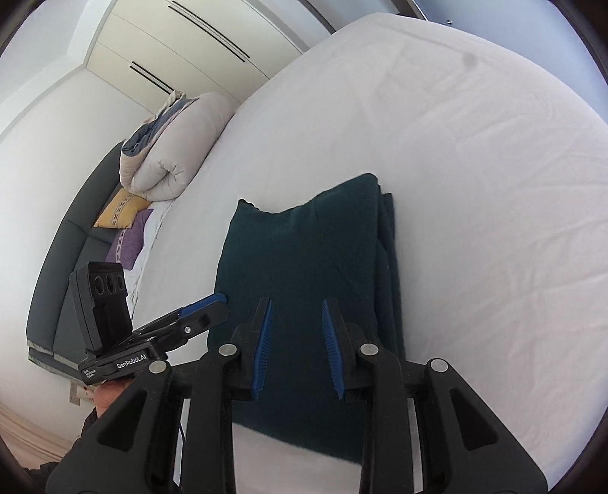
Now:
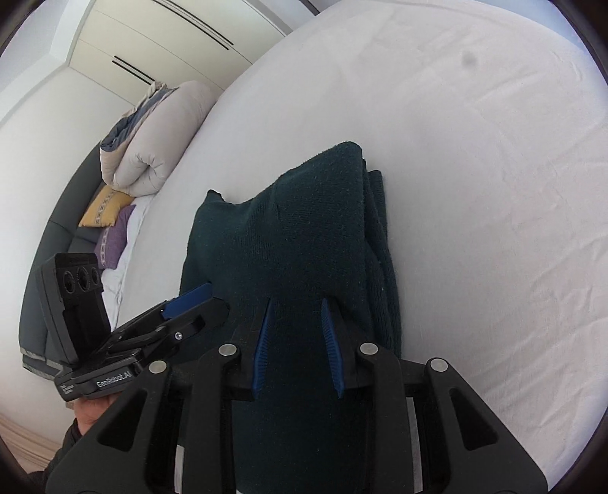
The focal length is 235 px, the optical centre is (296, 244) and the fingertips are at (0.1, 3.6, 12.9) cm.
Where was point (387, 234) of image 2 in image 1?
[394, 245]
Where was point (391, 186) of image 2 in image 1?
[400, 207]
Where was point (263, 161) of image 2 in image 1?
[291, 177]
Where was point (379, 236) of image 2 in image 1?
[388, 248]
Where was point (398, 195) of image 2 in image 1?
[405, 213]
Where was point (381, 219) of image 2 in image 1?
[391, 232]
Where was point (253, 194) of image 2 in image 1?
[283, 204]
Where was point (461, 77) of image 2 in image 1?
[457, 119]
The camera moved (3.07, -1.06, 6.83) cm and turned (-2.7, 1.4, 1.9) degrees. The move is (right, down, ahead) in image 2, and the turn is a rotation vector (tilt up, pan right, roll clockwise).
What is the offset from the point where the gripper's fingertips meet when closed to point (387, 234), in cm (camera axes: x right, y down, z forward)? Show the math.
In image 1: (394, 245)
Lens distortion: small
Corrected for the turn = (394, 245) rotated by (2.7, -1.4, -1.9) degrees = (387, 231)
Parallax in y = 231 - 234 = -3 px, too small to triangulate
Estimated depth ~ 15.5 cm
Right of the camera ~ 6.3 cm
Down from the camera ~ -0.7 cm
Offset = (right, down, depth) - fingertips = (6.3, -0.7, 15.5) - (0.1, 3.6, 12.9) = (6.2, -4.3, 2.6) cm
Is that point where the fingertips would close? no
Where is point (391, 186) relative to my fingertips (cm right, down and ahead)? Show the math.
In image 1: (400, 207)
Lens distortion: small
Corrected for the turn = (400, 207) rotated by (2.7, -1.4, -1.9) degrees = (393, 193)
Parallax in y = 193 - 186 = 7 px, too small to triangulate
Estimated depth ~ 16.7 cm
Right of the camera ~ 7.3 cm
Down from the camera ~ -4.5 cm
Offset = (right, down, depth) - fingertips = (7.3, -4.5, 16.7) - (0.1, 3.6, 12.9) = (7.2, -8.1, 3.8) cm
Is that point where the fingertips would close? no
